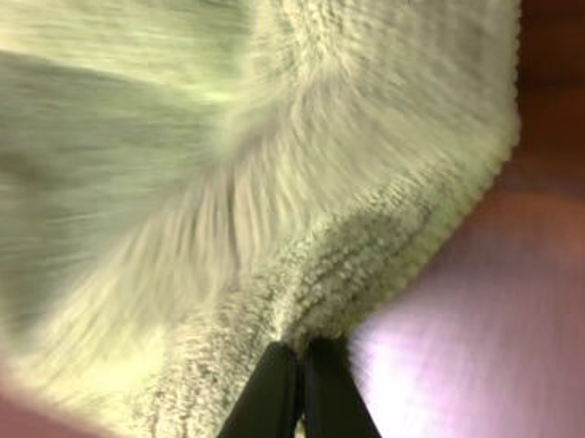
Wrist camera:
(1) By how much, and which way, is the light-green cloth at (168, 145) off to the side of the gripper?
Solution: left: 44 millimeters
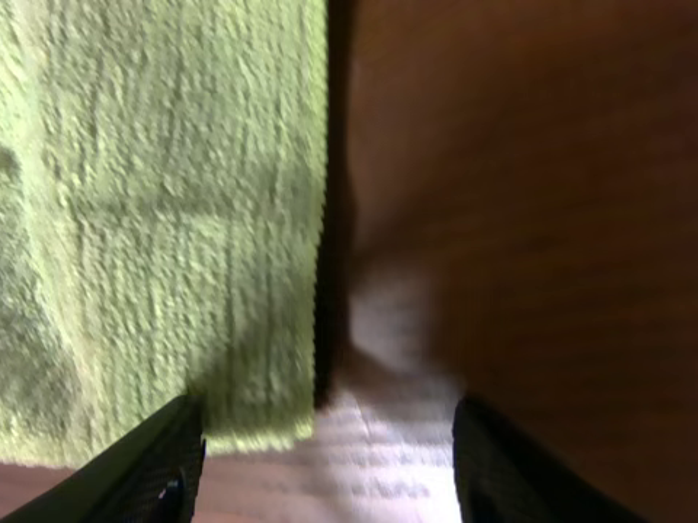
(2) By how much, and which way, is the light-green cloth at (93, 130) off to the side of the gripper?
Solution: left: 53 millimeters
